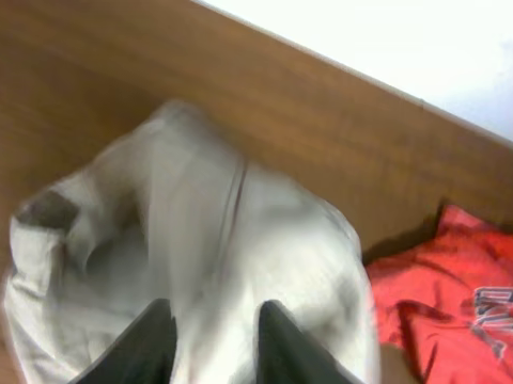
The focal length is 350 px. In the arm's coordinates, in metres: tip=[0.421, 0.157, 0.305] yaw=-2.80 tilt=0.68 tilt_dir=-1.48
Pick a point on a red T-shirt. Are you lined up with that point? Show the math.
Red T-shirt: pixel (468, 318)
Where the gripper would land if lowered vertically: (161, 281)
Offset right in the picture ≈ 0.359 m
Offset up in the picture ≈ -0.041 m
Picture right, in the arm's axes = (cos(yaw), sin(yaw)) = (cos(-2.80), sin(-2.80)) = (-0.942, -0.335)
Picture up, in the arm's axes = (-sin(yaw), cos(yaw)) = (0.335, -0.942)
Move = offset right * picture right + offset up * picture up = 0.359 * (-0.942, -0.335) + (-0.041) * (0.335, -0.942) = (-0.352, -0.082) m
Target = tip + move = (0.421, 0.157) + (-0.352, -0.082) = (0.069, 0.075) m
Distance to move = sqrt((-0.352)^2 + (-0.082)^2) = 0.361 m
Lined up (within 0.02 m)? 0.361 >= 0.02, so no
